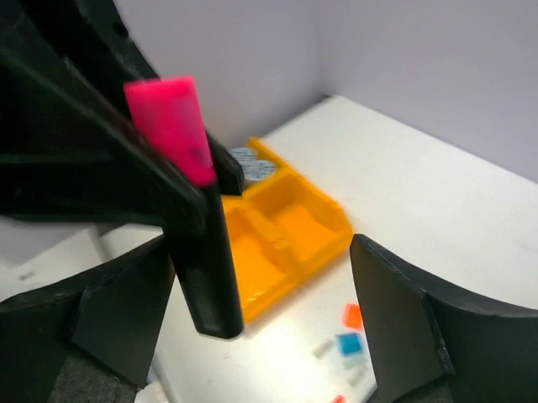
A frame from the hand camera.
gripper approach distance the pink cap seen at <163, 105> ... 0.006 m
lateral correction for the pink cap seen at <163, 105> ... left
